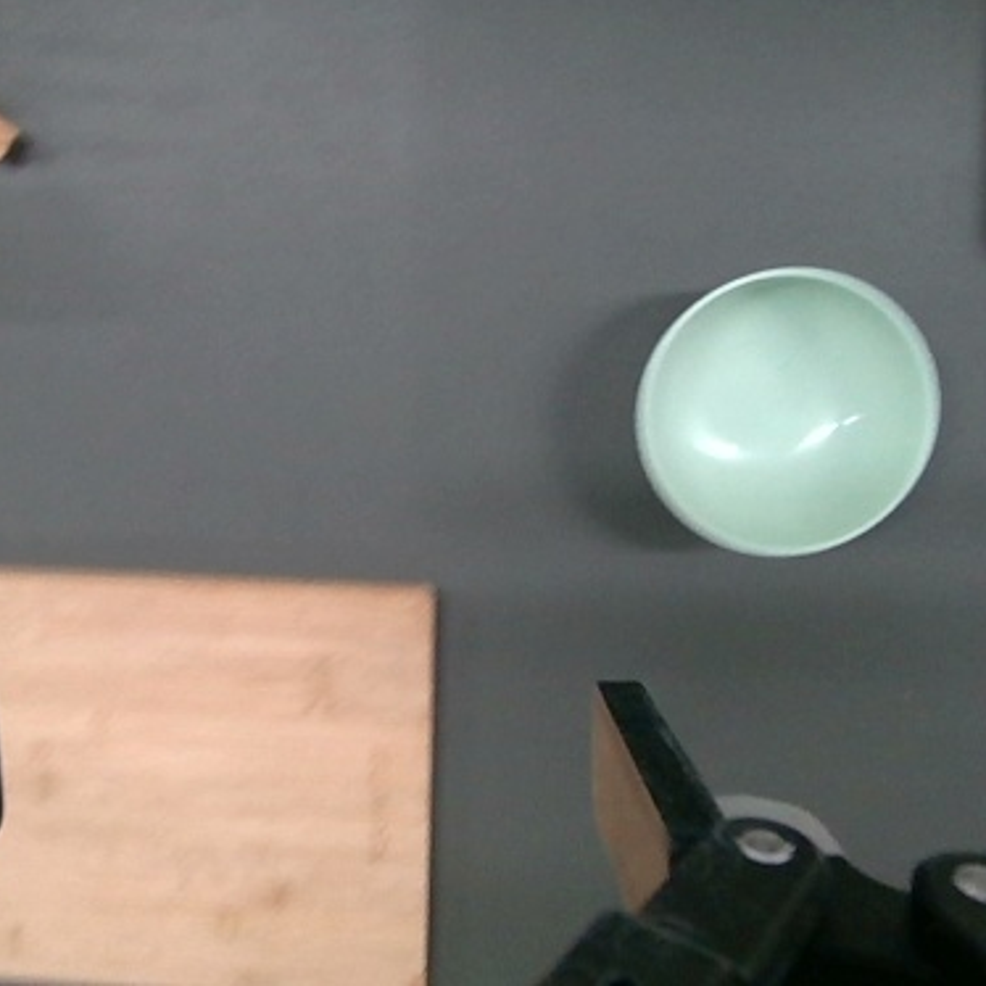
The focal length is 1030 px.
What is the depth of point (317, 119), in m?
0.528
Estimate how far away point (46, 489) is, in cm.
56.1
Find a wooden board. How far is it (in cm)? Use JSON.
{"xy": [217, 736], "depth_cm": 55.6}
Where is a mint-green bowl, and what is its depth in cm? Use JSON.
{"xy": [786, 399], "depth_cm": 51.9}
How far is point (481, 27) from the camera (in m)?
0.517
